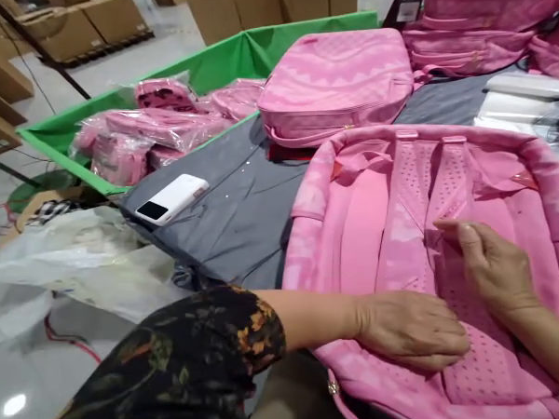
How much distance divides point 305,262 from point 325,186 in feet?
0.509

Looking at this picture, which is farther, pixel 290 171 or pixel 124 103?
pixel 124 103

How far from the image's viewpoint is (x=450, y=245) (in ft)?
1.271

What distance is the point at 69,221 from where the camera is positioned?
0.851 meters

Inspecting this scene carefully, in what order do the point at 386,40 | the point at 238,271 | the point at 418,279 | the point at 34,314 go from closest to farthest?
the point at 418,279 → the point at 238,271 → the point at 386,40 → the point at 34,314

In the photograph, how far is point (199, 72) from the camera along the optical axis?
183.0 centimetres

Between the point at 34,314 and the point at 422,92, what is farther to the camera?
the point at 34,314

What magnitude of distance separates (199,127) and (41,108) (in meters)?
2.961

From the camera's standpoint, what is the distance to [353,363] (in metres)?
0.316

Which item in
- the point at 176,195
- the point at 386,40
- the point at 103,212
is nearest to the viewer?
the point at 176,195

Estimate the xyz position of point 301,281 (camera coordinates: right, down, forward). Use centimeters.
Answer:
(2.9, 12.1, 39.2)

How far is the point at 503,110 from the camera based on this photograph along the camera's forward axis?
0.639 metres

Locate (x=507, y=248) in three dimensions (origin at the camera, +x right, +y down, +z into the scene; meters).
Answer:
(0.236, 0.052, 0.314)

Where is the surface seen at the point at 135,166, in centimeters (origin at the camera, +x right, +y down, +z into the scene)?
(-54.7, -21.7, 108.9)

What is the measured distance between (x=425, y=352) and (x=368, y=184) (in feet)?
0.942

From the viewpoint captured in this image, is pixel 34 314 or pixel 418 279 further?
pixel 34 314

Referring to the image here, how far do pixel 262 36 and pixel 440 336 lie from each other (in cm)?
234.4

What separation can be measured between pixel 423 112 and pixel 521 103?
0.666ft

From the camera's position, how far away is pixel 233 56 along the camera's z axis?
77.37 inches

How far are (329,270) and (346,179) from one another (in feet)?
0.622

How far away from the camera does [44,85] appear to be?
353.8 cm

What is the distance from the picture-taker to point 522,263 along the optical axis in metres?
0.308

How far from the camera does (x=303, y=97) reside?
648 millimetres
